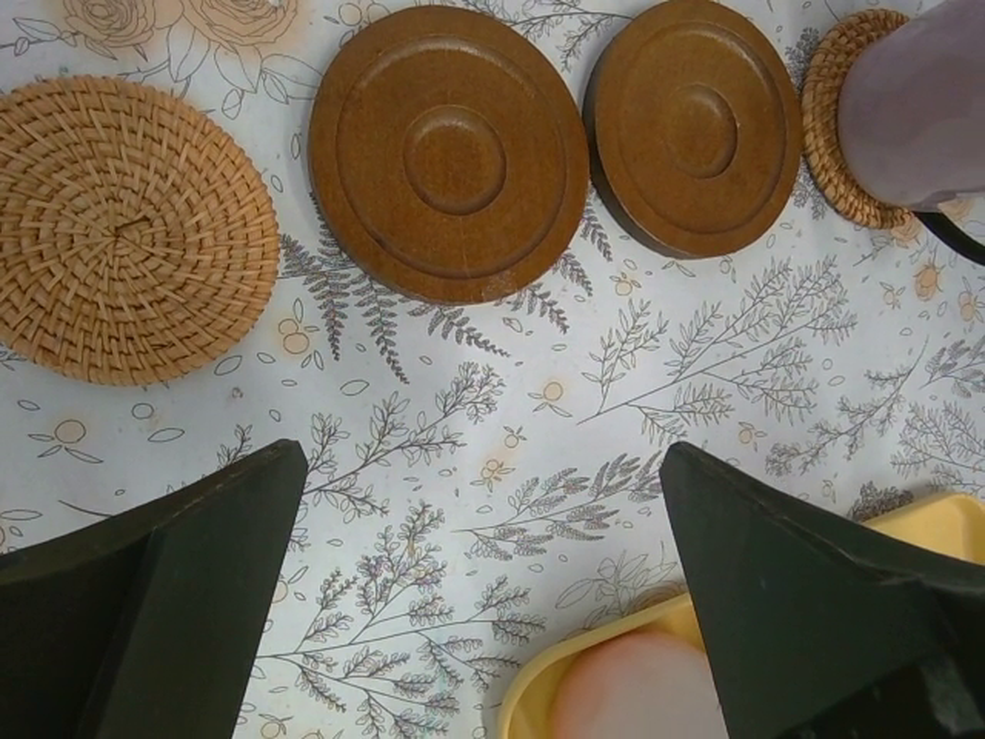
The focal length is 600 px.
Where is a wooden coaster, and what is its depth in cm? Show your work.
Pixel: (450, 150)
Edge pixels: (310, 154), (587, 154)
Span in the image = 587 − 310 = 277 px
Actual span ≈ 10.7 cm
Depth = focal length × actual span / span in the image = 600 × 10.7 / 277 = 23.2 cm
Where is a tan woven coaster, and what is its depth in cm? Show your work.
Pixel: (139, 222)
Edge pixels: (139, 85), (139, 384)
Span in the image = 384 − 85 = 299 px
Actual span ≈ 9.7 cm
Depth = focal length × actual span / span in the image = 600 × 9.7 / 299 = 19.5 cm
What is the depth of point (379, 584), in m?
0.236
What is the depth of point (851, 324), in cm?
31.1
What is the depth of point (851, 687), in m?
0.073
